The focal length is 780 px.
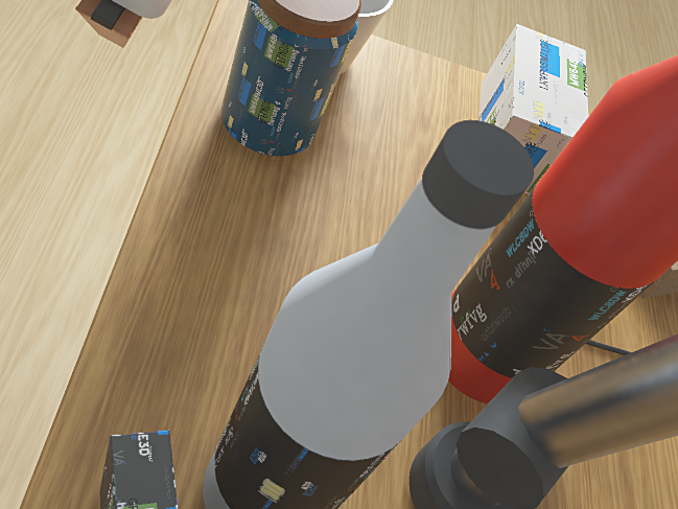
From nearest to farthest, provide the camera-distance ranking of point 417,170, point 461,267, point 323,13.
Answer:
1. point 461,267
2. point 323,13
3. point 417,170

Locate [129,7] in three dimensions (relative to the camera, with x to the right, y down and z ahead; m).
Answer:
(-0.118, -0.138, 0.434)

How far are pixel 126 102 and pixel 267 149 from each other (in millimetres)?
1283

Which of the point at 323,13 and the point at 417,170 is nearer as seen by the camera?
the point at 323,13

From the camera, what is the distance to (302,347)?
0.985ft

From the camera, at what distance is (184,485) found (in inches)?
17.88

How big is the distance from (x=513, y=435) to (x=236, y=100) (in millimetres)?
330

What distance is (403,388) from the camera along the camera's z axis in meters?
0.29

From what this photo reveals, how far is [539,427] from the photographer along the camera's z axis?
395mm

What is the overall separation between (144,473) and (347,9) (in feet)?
1.10

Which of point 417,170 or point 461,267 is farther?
point 417,170

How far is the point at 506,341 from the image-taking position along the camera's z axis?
0.49 metres

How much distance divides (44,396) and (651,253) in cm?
117.8

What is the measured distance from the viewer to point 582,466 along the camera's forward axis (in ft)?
1.78

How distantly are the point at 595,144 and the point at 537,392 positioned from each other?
0.13 meters

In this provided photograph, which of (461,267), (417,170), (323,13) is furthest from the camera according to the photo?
(417,170)

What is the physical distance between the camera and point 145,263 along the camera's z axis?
532mm

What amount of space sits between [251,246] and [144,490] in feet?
0.77

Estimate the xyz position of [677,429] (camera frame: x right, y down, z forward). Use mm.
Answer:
(146, 75, 338)

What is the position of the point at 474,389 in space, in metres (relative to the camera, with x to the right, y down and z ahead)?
(0.094, 0.093, 0.540)

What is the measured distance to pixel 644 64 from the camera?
257.0 centimetres

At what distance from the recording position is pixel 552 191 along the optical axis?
430mm
